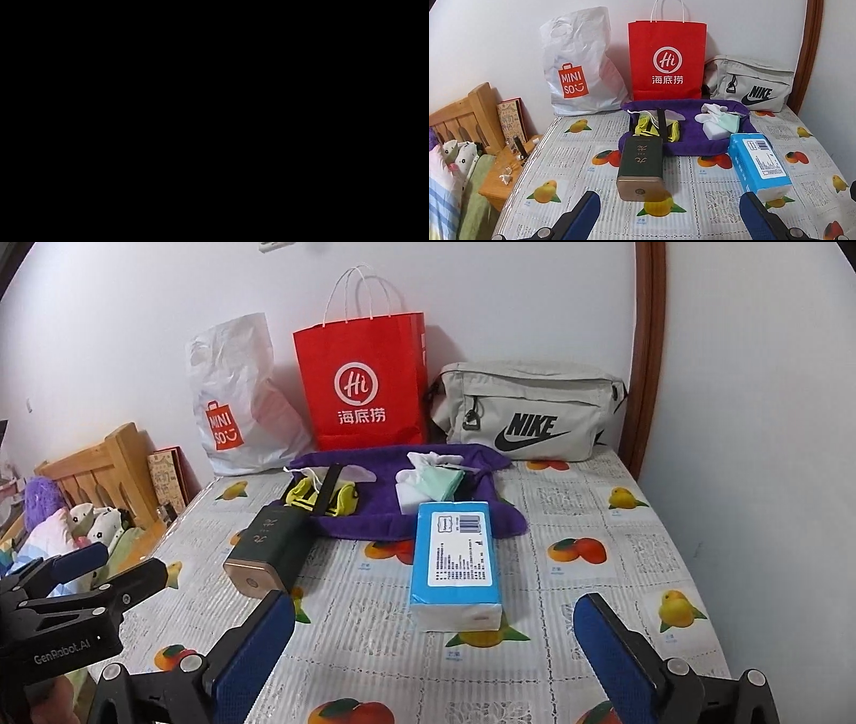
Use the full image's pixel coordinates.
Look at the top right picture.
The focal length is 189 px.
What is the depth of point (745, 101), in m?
0.593
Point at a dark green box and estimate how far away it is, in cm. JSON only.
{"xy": [639, 165], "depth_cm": 32.6}
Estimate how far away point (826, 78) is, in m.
0.544
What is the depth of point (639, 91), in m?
0.591
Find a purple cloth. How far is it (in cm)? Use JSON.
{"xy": [697, 144], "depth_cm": 41.8}
